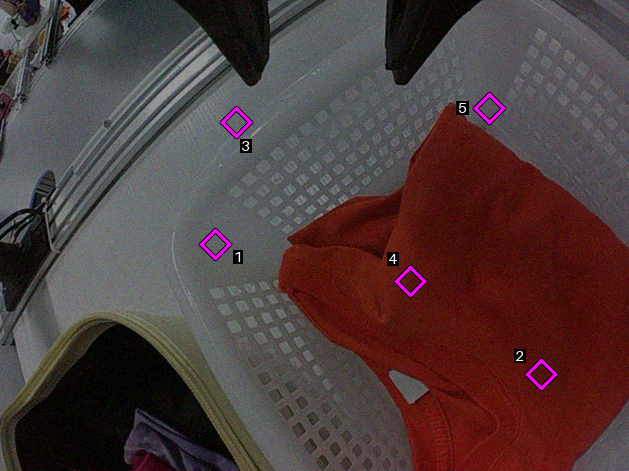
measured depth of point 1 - 7.2 in
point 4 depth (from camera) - 6.5 in
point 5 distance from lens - 8.8 in
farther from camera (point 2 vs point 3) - point 3
